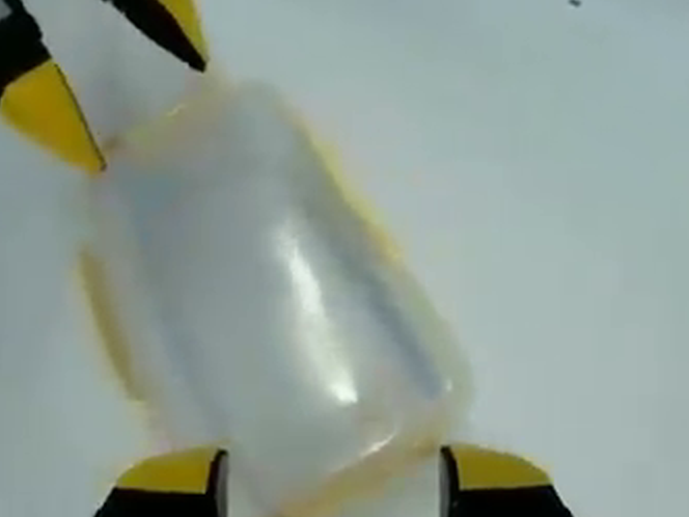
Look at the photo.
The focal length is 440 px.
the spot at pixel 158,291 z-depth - 9.1 in
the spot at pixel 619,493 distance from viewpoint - 7.0 in
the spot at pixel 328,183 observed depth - 9.9 in
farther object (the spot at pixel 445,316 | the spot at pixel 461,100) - the spot at pixel 461,100
